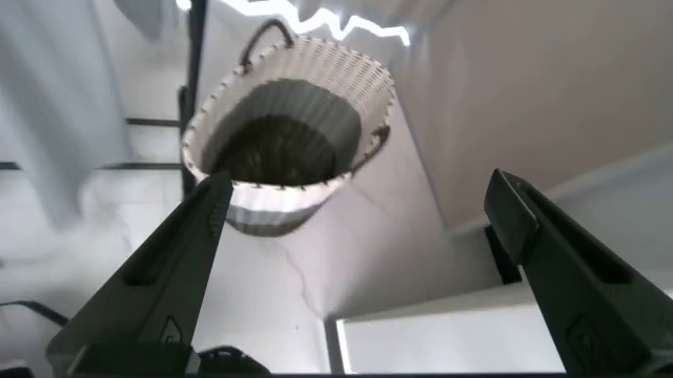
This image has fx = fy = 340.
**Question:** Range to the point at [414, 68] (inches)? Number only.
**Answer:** 60.8

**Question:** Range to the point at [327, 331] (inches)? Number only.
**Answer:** 39.8

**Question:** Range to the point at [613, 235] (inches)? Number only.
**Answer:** 35.0

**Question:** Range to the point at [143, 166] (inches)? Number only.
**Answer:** 38.3

